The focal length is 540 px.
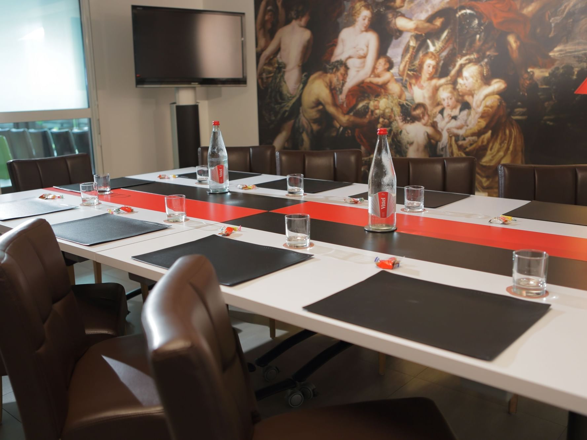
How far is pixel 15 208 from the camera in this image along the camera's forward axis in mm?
2281

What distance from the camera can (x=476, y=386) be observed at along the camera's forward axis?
0.92 meters

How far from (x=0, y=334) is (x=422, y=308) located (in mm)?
890

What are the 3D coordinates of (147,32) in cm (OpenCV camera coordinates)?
(-129, -167, 480)

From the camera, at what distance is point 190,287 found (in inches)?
36.5

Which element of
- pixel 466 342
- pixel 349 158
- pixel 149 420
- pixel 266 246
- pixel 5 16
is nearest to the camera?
pixel 466 342

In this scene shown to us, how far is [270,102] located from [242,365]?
4.35 m

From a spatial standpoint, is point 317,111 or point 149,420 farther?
point 317,111

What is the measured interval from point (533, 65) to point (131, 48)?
11.9 feet

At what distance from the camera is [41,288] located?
1.28m

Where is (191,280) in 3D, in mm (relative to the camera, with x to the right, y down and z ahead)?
(-180, 106, 956)

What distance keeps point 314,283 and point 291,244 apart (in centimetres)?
32

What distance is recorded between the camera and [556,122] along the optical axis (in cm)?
373

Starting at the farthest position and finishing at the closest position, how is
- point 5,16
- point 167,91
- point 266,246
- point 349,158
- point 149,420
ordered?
point 167,91, point 5,16, point 349,158, point 266,246, point 149,420

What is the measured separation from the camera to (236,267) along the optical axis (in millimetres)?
1411

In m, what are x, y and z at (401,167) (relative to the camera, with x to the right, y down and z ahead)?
(0.56, -0.28, 2.84)

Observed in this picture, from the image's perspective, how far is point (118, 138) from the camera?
5.30m

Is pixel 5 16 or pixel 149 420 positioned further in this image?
pixel 5 16

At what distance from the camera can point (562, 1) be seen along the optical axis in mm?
3543

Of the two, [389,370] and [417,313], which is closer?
[417,313]

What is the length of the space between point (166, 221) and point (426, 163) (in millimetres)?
1443

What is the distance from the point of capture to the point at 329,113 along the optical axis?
15.9 ft

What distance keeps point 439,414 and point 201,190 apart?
66.9 inches
